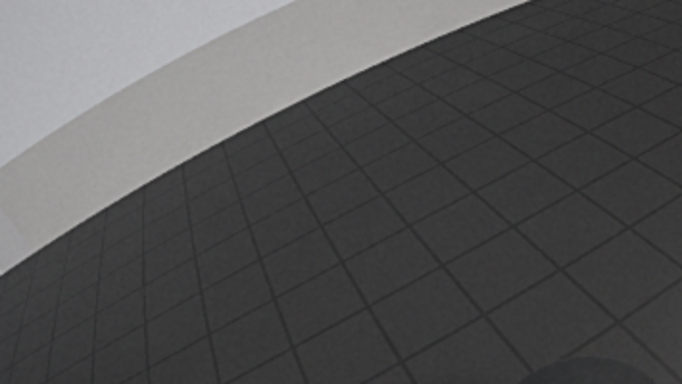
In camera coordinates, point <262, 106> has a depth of 2602mm.
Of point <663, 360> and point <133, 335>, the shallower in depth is point <663, 360>.
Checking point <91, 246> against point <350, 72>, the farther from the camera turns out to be point <350, 72>.
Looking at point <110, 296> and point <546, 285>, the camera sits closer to point <546, 285>.
